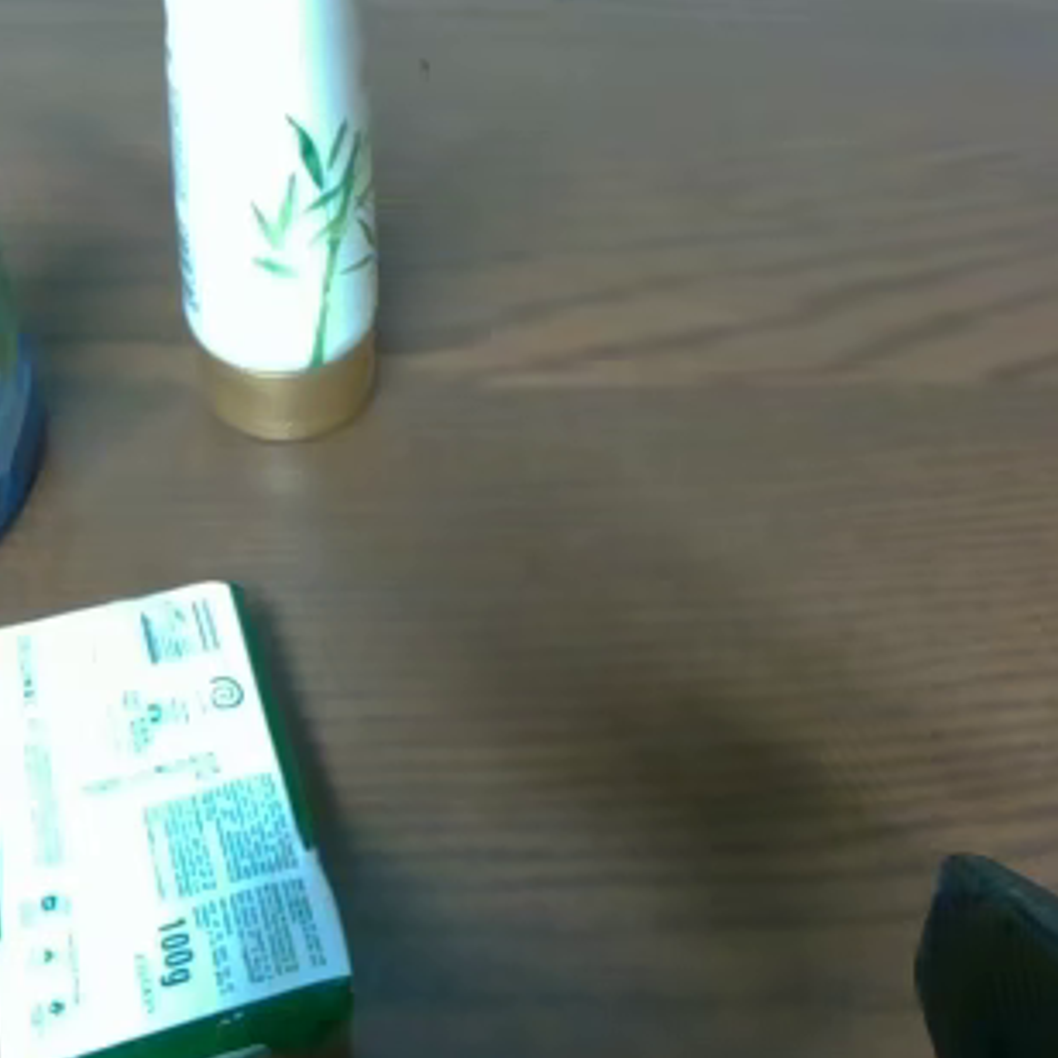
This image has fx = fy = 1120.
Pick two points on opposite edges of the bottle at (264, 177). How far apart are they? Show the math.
Physical size ≈ 4.2 cm
Edge pixels: (175, 184), (367, 170)
Apparent size = √((367 - 175)² + (184 - 170)²) = 193 px
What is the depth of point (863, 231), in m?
0.354
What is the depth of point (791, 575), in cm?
26.7
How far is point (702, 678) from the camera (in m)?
0.249
